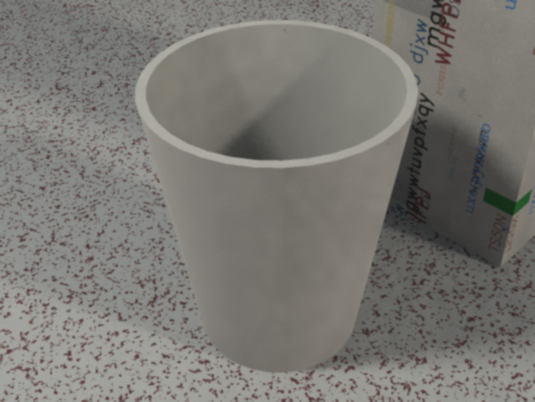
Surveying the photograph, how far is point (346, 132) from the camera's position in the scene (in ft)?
0.840

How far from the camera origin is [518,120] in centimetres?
25.5

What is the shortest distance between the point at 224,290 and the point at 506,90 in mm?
115

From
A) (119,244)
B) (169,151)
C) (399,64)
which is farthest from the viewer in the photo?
(119,244)

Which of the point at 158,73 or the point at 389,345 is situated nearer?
the point at 158,73

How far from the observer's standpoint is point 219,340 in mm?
257

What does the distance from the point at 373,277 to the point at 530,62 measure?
99 mm

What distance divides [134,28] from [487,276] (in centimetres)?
27.0

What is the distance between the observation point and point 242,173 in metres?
0.189

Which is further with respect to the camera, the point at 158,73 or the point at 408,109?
the point at 158,73

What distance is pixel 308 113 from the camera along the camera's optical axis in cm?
26.1

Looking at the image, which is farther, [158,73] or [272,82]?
[272,82]

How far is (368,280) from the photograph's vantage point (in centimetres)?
28.9

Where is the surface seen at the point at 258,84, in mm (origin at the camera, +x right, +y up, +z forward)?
(-3, 40, 257)

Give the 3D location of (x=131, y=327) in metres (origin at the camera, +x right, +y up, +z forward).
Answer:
(-0.049, -0.046, 0.274)

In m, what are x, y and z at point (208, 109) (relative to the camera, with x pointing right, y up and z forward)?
(-0.020, 0.031, 0.253)

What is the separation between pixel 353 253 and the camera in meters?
0.223

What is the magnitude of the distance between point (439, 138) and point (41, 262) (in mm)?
163

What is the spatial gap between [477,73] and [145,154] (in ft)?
0.536

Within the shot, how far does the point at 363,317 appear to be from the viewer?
275 millimetres

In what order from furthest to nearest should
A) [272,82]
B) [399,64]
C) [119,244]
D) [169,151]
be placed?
[119,244], [272,82], [399,64], [169,151]

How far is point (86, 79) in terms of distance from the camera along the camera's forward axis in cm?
41.1

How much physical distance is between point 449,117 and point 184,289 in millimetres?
118
